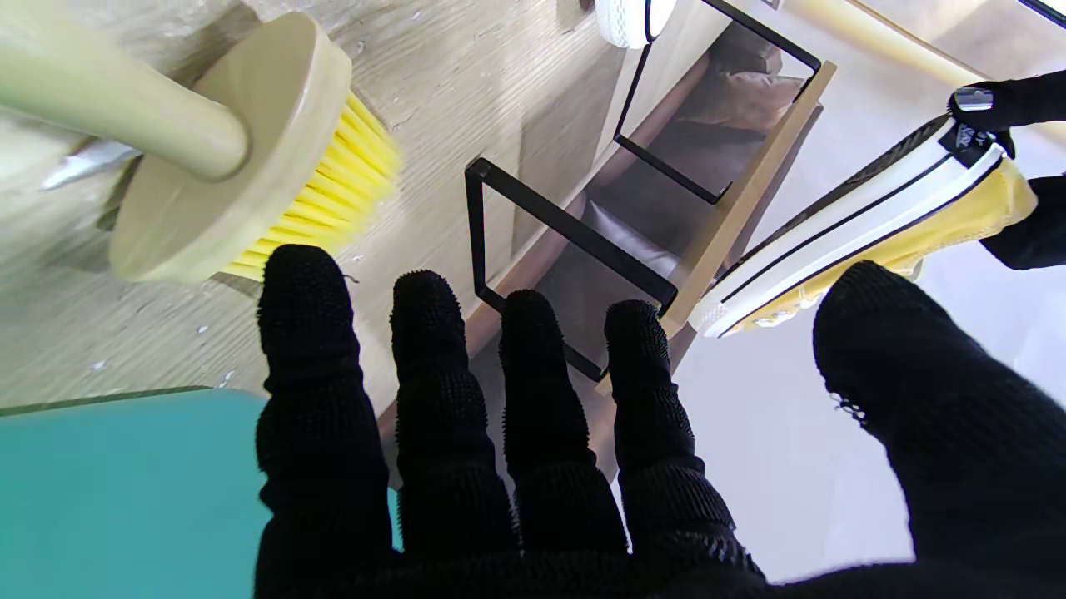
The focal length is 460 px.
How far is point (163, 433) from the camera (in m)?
0.158
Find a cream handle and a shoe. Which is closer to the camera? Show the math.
Cream handle: pixel (76, 84), depth ~ 8.0 cm
Shoe: pixel (638, 27), depth ~ 27.1 cm
Compare the depths: 8.0 < 27.1
Closer to the camera: cream handle
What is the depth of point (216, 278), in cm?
17.0
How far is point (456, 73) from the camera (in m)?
0.224
